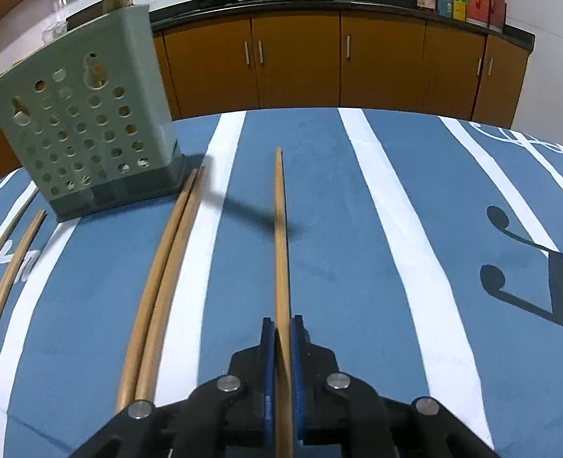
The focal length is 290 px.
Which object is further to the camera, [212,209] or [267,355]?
[212,209]

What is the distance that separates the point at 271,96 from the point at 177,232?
1.23m

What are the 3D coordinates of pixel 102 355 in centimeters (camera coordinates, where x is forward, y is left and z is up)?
(11.8, 9.4, -6.3)

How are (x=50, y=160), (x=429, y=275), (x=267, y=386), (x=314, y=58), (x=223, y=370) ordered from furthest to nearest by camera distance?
(x=314, y=58)
(x=50, y=160)
(x=429, y=275)
(x=223, y=370)
(x=267, y=386)

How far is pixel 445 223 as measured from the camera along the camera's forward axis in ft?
0.56

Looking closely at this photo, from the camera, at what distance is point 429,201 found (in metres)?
0.19

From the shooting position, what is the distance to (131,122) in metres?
0.16

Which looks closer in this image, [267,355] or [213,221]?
[267,355]

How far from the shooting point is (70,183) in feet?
0.61

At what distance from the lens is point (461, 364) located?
4.13 inches

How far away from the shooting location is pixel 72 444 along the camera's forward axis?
3.20 inches

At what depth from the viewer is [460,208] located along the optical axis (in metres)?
0.18

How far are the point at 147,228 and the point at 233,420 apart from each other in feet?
0.51

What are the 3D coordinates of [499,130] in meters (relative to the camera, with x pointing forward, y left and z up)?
(0.298, -0.298, 0.144)

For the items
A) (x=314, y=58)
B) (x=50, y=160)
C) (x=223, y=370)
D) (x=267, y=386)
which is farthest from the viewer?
(x=314, y=58)

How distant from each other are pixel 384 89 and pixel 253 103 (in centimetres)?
63.3

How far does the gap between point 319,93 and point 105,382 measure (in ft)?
4.45

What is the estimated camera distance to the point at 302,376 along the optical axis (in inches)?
3.06

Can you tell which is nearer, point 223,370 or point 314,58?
point 223,370

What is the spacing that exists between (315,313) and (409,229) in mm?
85

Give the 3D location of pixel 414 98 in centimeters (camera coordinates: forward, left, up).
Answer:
(124.3, -66.7, 67.4)

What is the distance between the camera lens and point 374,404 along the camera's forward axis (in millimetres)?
62

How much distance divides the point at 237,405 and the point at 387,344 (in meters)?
0.08
